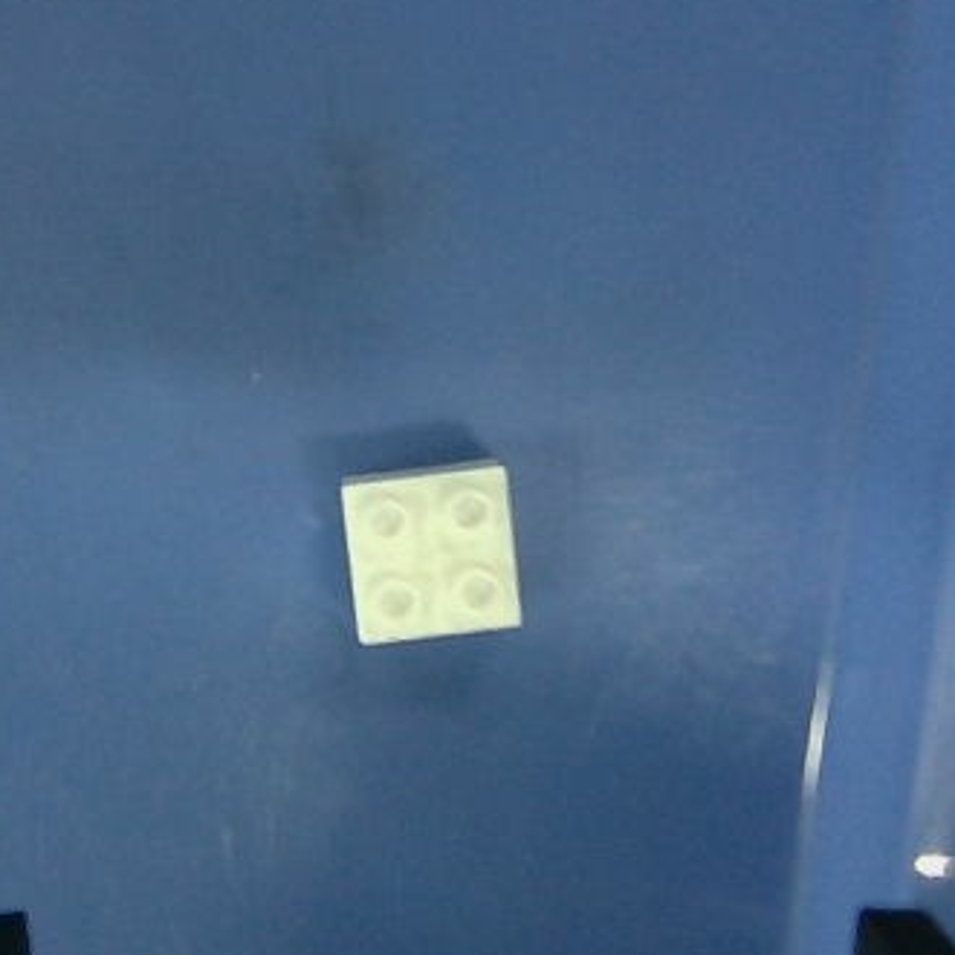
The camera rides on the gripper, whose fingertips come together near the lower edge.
Find the gripper displacement, left-right and up-down in the camera view, that aligns it with the shallow glossy blue plastic tray seen at (151, 140).
1) right 0.052 meters and down 0.106 meters
2) left 0.052 meters and down 0.106 meters
3) right 0.052 meters and up 0.106 meters
4) left 0.052 meters and up 0.106 meters
Answer:
4)
Work out how far the gripper fingertips are from the block seen at (429, 531).
1) 0.016 meters
2) 0.106 meters
3) 0.031 meters
4) 0.057 meters
Answer:
2)
Along the direction of approach, how far does the shallow glossy blue plastic tray seen at (151, 140) lie ahead of the tips?
1) 0.246 meters
2) 0.493 meters
3) 0.123 meters
4) 0.986 meters
Answer:
3)
